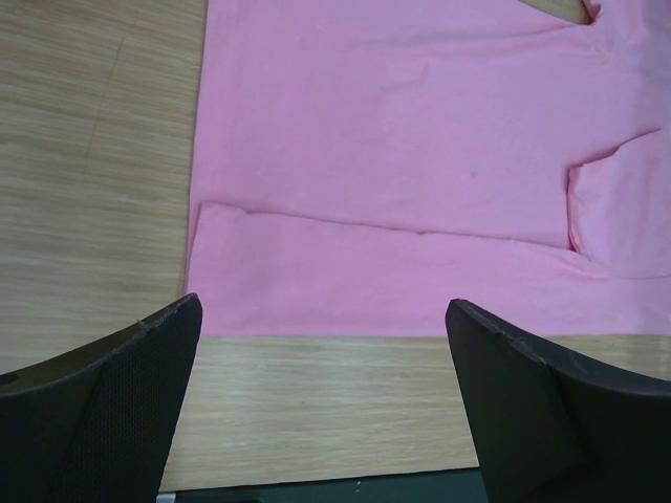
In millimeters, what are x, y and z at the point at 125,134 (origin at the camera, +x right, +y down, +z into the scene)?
(-155, -87, 299)

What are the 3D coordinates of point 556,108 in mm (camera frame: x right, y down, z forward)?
(240, -159, 445)

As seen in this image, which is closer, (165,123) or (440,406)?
(165,123)

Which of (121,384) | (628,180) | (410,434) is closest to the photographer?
(121,384)

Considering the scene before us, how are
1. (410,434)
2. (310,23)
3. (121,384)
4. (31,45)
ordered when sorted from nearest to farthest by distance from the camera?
(121,384), (31,45), (310,23), (410,434)

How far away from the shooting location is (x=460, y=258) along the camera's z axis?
40.2cm

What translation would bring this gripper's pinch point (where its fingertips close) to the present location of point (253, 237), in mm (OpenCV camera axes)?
(-63, -31, 181)

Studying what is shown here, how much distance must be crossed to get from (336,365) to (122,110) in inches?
10.35

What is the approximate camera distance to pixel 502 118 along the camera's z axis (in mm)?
420

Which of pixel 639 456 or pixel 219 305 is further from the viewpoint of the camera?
pixel 219 305

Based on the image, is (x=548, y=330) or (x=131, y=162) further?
(x=548, y=330)

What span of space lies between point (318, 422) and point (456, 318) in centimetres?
25.6

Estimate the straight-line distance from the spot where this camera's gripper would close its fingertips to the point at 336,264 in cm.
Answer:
20.7

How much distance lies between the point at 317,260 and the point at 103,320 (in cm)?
16.8

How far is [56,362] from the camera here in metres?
0.086

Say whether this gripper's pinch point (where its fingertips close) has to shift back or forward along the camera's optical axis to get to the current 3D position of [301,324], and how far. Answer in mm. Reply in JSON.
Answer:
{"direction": "forward", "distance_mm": 197}

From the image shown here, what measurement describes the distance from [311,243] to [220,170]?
94mm

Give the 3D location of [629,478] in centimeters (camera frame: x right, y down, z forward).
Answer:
(4.6, 3.6, 6.5)

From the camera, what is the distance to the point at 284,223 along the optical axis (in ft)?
1.113

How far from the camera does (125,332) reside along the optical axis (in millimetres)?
106

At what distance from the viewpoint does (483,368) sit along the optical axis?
11.5cm

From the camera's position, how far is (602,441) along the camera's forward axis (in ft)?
0.218

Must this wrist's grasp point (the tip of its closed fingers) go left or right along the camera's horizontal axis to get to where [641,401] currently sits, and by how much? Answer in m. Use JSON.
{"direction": "right", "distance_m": 0.047}

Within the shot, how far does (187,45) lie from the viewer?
0.314 m

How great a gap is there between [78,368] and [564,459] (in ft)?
0.315

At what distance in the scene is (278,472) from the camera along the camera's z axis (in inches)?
13.51

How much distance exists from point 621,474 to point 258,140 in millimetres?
315
